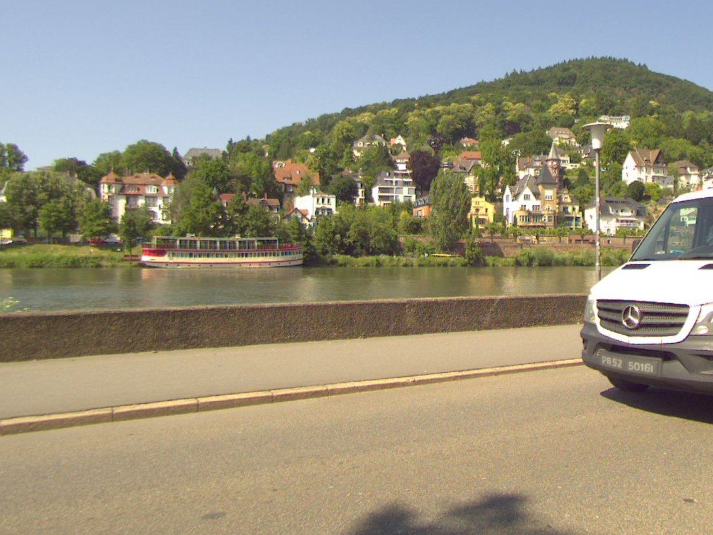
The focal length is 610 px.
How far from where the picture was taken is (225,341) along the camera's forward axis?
918 centimetres

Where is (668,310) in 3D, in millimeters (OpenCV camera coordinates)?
(3273, 434, 6083)

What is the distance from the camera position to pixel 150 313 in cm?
896

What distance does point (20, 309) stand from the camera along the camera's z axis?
327 inches

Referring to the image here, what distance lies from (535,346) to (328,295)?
3461 mm

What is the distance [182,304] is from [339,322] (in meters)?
2.40

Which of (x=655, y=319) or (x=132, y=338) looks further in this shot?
(x=132, y=338)

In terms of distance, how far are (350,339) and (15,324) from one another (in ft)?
14.3

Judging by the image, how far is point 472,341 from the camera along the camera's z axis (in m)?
9.40

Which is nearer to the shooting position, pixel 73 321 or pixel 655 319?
pixel 655 319

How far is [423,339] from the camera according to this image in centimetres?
952

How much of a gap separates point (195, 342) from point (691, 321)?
6.57m

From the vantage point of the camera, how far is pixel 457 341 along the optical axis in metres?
9.42

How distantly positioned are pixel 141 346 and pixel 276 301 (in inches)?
77.5

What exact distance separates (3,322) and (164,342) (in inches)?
75.1

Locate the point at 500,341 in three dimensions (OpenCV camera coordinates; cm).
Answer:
(224, 110, 930)

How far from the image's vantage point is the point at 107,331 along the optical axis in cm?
872

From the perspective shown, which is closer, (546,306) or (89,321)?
(89,321)

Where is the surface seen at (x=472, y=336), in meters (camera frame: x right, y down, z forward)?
(1.89, 1.07, 9.73)

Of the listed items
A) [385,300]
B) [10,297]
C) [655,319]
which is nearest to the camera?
[655,319]

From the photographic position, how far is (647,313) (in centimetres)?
642

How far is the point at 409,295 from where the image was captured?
10.6 metres

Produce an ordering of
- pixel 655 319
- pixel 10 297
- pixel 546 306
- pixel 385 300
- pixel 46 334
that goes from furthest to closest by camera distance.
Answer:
pixel 546 306 → pixel 385 300 → pixel 10 297 → pixel 46 334 → pixel 655 319
